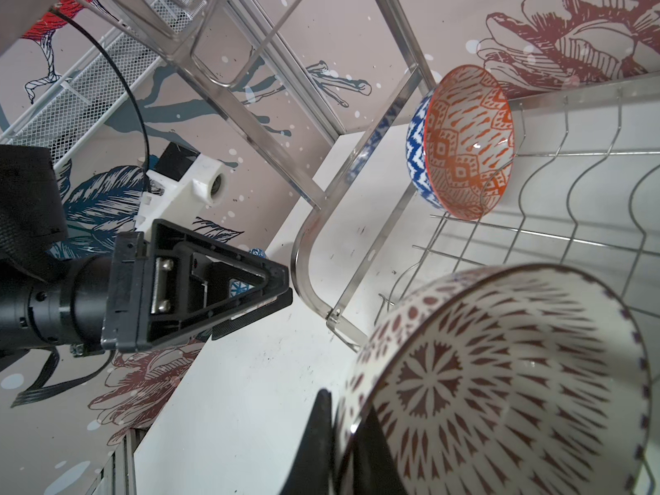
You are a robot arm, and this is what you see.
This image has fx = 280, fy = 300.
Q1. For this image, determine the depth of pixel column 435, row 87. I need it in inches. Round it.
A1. 8 in

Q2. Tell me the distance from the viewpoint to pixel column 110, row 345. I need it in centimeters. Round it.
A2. 15 cm

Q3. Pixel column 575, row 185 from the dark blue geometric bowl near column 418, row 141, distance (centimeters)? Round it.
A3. 17 cm

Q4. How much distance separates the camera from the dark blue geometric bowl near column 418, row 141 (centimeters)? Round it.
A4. 21 cm

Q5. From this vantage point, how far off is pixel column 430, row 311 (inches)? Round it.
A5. 3 in

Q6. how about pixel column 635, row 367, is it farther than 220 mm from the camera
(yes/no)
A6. No

